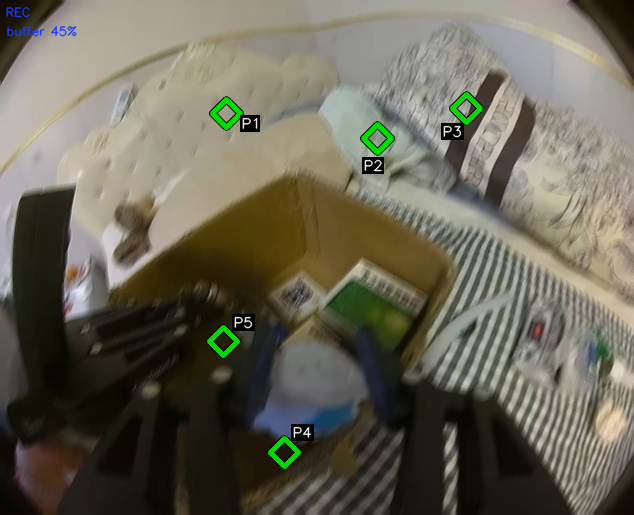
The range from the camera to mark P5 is 29 cm.
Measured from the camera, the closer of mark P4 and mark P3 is mark P4.
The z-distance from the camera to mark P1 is 90 cm.
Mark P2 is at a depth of 49 cm.
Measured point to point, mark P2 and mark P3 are 22 cm apart.
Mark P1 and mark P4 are 120 cm apart.
